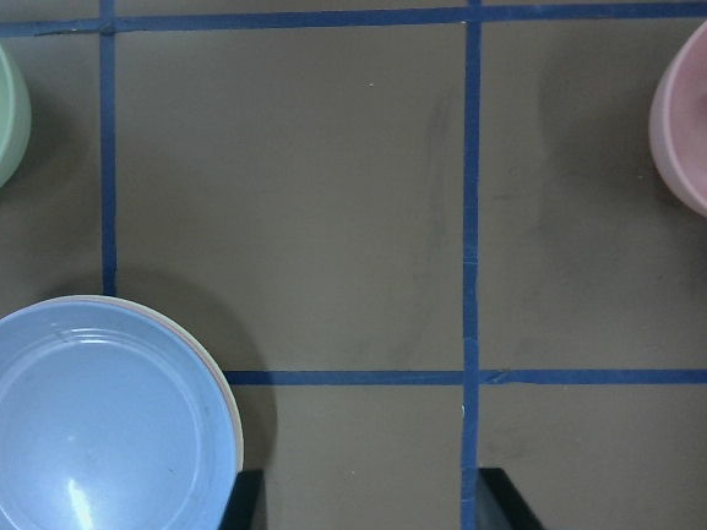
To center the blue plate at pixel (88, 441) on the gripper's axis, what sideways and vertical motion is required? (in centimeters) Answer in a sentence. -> To line the gripper up with the blue plate at pixel (88, 441) in its own frame, it should move 17.7 centimeters left and 6.4 centimeters down.
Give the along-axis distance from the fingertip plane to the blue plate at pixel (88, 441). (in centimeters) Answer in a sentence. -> Counting only the direction the gripper points, the blue plate at pixel (88, 441) is ahead of the jaw tips by 22.4 centimeters.
